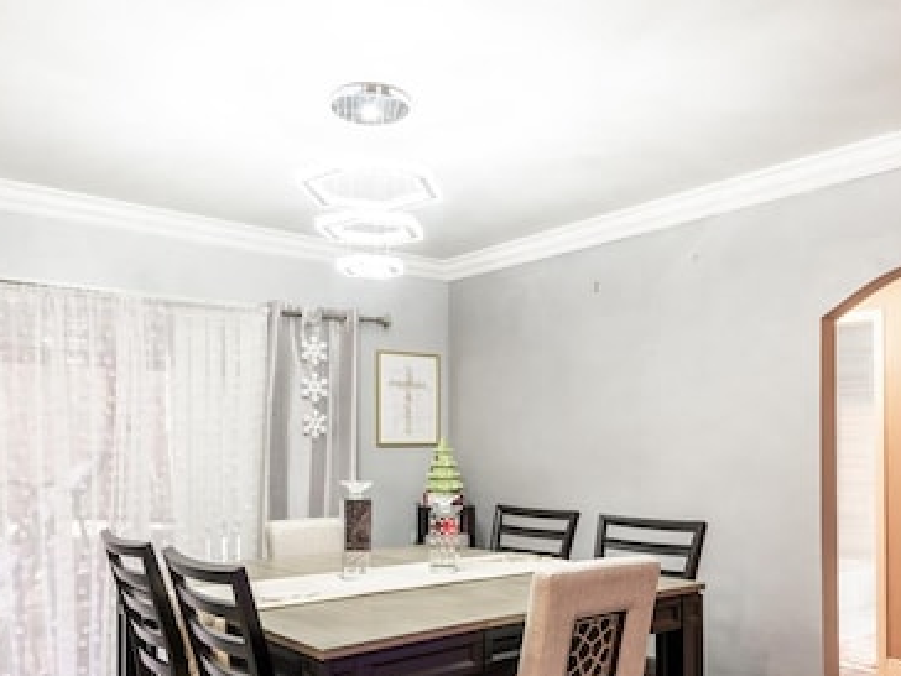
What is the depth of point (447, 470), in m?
2.848
